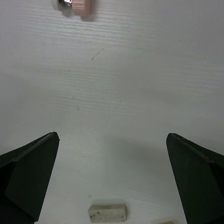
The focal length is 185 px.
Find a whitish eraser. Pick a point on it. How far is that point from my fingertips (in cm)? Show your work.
Where the fingertips would meet: pixel (111, 136), depth ≈ 14.9 cm
Whitish eraser: pixel (107, 213), depth ≈ 25.3 cm
Forward = object depth − fingertip depth = 25.3 − 14.9 = 10.4 cm
Right of the fingertips ≈ -0.5 cm
Down from the fingertips ≈ 12.1 cm
Total distance = √(forward² + right² + down²) = √(10.4² + (-0.5)² + 12.1²) = 16.0 cm
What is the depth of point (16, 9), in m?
0.237
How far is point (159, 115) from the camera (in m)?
0.225
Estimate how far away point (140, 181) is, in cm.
24.4
